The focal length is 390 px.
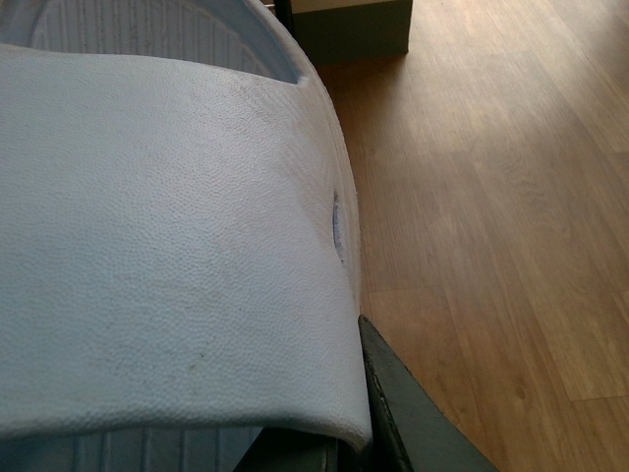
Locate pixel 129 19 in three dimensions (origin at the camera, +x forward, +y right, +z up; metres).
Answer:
(0.110, -0.053, 0.063)

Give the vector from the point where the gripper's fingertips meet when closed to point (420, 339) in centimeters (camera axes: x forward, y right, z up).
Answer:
(40.2, 12.8, -10.5)

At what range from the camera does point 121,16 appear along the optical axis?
10.9 cm

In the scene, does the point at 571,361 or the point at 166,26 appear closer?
the point at 166,26

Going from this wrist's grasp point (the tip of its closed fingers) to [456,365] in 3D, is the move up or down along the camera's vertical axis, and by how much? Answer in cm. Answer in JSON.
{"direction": "down", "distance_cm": 13.2}

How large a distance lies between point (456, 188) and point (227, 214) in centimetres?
61.7

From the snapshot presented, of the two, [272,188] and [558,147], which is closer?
[272,188]

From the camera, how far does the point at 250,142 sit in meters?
0.07

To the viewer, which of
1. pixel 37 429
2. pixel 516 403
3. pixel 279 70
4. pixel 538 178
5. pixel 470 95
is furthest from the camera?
pixel 470 95

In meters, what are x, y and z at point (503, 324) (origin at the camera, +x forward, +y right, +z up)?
(0.496, 0.241, -0.108)

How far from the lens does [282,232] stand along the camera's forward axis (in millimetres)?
66

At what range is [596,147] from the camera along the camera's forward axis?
0.66 m

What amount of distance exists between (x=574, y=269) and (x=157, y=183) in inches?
23.88

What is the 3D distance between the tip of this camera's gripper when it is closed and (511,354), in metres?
0.46

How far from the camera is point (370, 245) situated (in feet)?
1.94

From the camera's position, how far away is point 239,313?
0.06 metres

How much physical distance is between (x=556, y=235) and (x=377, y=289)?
27.9cm

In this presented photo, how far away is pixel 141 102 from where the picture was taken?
6.8cm

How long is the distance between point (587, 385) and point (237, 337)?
52.9 centimetres

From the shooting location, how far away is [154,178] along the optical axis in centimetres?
6.1

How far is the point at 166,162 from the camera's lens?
6.2 cm

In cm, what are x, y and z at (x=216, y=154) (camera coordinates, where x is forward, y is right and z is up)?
(6.6, -1.7, 1.4)

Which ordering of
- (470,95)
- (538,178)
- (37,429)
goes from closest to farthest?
(37,429)
(538,178)
(470,95)

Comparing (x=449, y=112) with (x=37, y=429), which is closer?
(x=37, y=429)

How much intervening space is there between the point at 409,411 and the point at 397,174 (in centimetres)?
61.9

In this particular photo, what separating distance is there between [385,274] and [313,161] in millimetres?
486

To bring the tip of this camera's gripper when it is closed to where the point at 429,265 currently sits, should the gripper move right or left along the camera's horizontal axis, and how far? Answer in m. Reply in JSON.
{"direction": "right", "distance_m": 0.155}
